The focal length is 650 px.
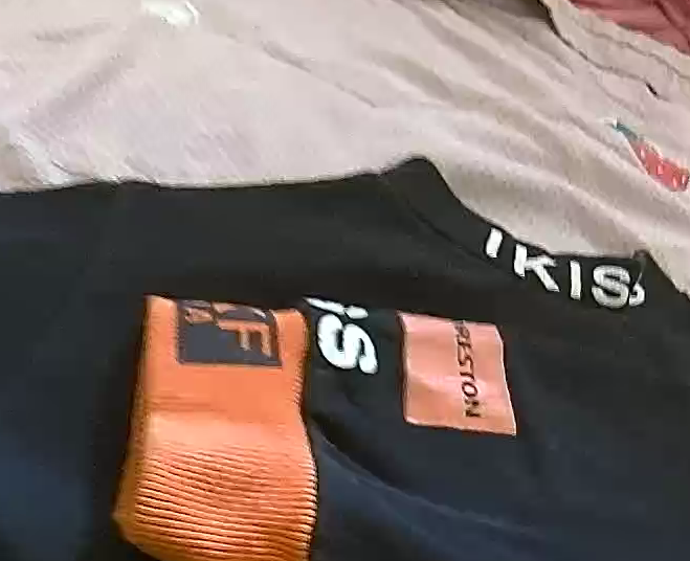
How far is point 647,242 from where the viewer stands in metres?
0.33

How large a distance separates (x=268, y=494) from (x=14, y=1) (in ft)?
1.08

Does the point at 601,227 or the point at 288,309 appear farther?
the point at 601,227

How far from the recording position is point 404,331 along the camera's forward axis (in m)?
0.22

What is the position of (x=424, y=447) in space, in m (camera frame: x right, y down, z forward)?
(0.026, 0.051, 0.198)

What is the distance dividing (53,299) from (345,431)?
0.331ft

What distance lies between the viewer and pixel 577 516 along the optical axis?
0.20 metres

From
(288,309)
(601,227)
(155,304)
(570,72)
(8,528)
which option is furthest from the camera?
(570,72)

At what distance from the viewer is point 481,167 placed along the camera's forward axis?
314 mm

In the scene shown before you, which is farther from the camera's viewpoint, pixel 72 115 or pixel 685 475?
pixel 72 115

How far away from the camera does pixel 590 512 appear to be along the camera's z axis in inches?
7.89

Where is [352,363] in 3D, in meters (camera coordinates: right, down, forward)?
(0.002, 0.026, 0.199)

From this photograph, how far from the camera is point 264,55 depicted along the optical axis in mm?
338

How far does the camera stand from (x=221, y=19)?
0.35 m

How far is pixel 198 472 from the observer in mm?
152

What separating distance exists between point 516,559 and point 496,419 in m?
0.05

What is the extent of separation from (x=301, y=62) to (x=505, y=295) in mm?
174

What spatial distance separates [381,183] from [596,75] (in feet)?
0.95

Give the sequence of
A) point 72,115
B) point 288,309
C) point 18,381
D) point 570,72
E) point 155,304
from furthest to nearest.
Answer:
point 570,72 > point 72,115 > point 288,309 > point 155,304 > point 18,381

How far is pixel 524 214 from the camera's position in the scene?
0.30 m

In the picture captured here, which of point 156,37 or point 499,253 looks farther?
point 156,37

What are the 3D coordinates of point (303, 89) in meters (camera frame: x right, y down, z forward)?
(-0.019, -0.100, 0.325)

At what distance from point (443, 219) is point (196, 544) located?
0.565 feet
